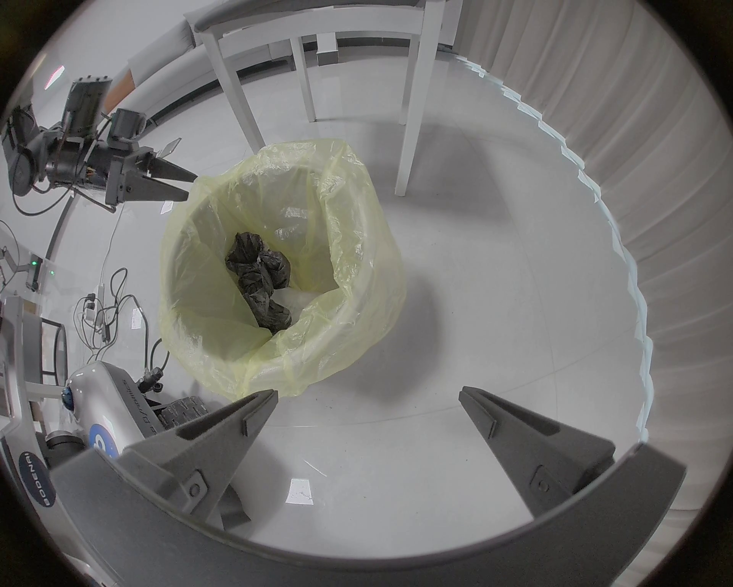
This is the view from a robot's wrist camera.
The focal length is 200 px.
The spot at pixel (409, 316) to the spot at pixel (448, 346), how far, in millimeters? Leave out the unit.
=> 100
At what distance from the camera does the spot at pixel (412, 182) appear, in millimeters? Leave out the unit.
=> 483
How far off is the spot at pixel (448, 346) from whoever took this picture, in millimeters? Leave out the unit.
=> 371
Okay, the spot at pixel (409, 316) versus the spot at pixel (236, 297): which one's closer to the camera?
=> spot at pixel (236, 297)
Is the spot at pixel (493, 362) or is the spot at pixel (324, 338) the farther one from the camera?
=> spot at pixel (493, 362)
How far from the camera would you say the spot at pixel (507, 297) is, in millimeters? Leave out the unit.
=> 397
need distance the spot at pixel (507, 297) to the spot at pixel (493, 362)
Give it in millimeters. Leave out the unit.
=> 152
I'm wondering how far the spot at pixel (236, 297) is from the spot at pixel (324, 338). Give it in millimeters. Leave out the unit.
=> 154
